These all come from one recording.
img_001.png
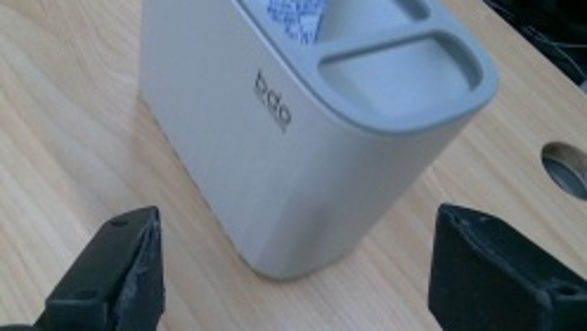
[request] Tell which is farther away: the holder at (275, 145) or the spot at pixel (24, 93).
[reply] The spot at pixel (24, 93) is further.
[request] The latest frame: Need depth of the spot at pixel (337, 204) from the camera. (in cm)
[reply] Looks like 18.3 centimeters.
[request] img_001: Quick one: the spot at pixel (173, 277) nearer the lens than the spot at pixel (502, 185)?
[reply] yes
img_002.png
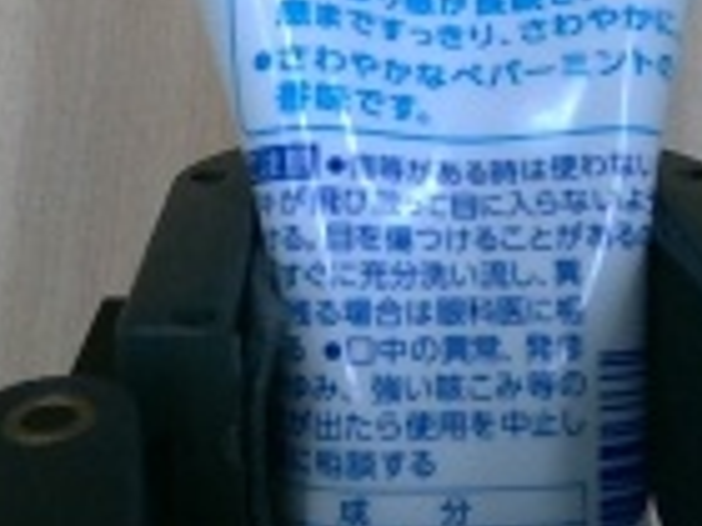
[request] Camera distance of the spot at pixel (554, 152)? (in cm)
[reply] 7.8 centimeters from the camera.
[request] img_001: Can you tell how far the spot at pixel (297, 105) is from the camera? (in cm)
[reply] Its depth is about 15.9 centimeters.
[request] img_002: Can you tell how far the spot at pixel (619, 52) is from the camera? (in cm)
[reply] 7.7 centimeters, roughly.
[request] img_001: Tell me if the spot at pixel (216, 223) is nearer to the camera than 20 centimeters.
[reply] no
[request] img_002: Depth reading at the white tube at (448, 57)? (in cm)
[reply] Somewhere near 7.7 centimeters.
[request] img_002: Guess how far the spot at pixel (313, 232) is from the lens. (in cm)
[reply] The camera is 8.0 centimeters from the spot at pixel (313, 232).
